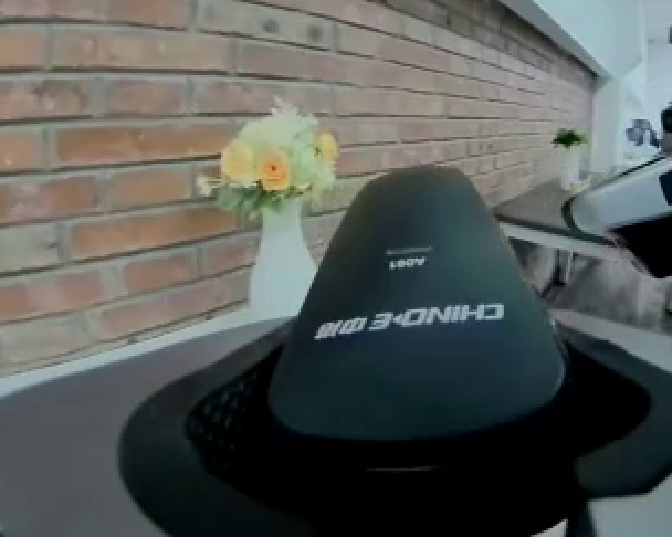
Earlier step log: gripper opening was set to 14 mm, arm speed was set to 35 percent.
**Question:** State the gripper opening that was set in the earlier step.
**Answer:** 14 mm

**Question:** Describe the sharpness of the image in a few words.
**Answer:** Somewhat soft and slightly blurry.

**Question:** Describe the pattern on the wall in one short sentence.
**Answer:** The wall has rows of reddish-brown bricks separated by paler mortar lines.

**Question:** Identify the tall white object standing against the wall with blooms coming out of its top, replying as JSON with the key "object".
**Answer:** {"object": "vase"}

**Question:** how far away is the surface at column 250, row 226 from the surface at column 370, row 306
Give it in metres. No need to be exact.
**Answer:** 0.46

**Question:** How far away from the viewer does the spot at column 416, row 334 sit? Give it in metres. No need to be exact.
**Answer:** 0.09

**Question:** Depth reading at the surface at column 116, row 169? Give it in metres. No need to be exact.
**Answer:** 0.39

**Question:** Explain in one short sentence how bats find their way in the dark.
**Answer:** Many bats use echolocation, making high-pitched calls and listening for the echoes.

